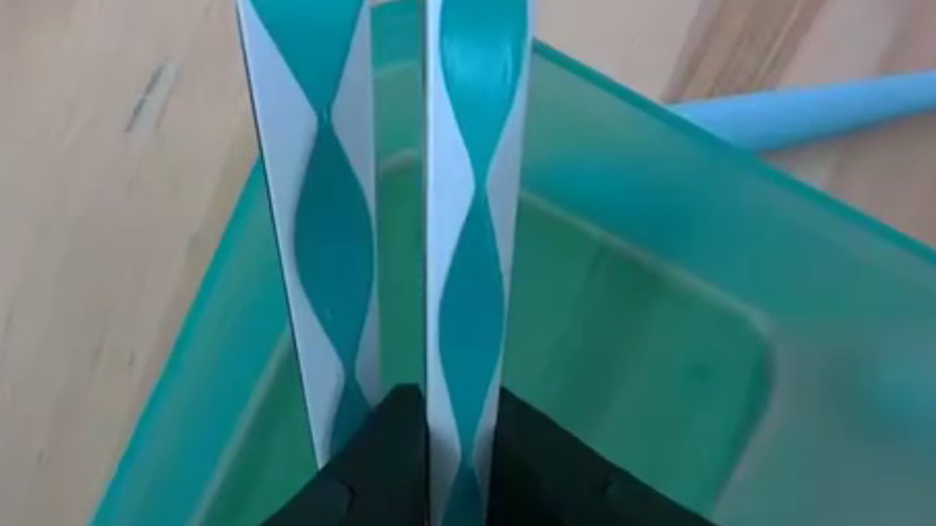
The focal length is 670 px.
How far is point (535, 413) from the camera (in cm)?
9.3
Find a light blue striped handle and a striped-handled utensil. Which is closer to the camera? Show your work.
Light blue striped handle: at (785, 117), depth ≈ 14.5 cm
Striped-handled utensil: at (303, 1), depth ≈ 7.7 cm
Comparison: 7.7 < 14.5
Closer to the camera: striped-handled utensil
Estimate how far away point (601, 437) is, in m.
0.155
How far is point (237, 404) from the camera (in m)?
0.155
